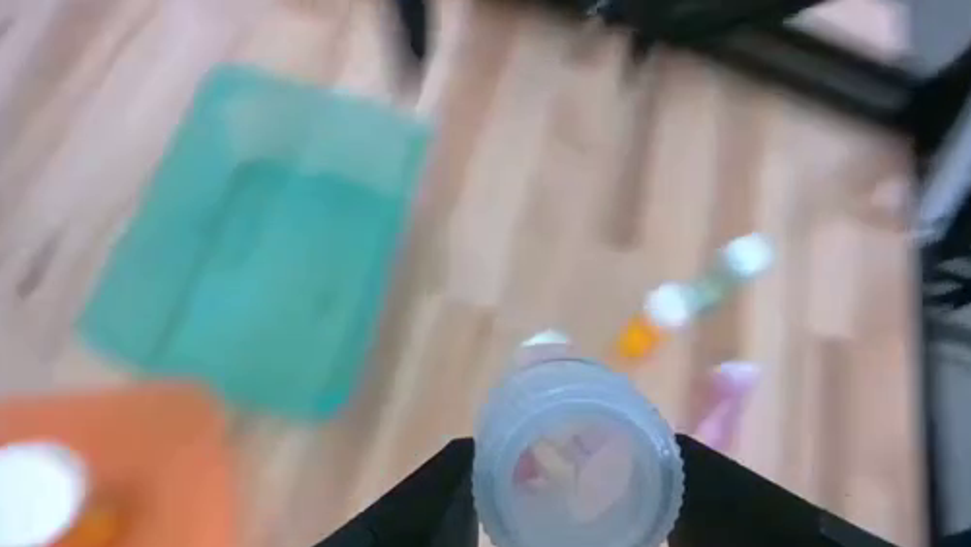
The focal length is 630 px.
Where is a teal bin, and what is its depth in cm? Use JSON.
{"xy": [243, 282], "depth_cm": 38.0}
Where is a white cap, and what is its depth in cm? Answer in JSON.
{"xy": [10, 505], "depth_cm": 24.9}
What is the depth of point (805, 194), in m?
0.519
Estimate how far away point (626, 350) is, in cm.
41.5
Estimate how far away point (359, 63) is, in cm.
46.1
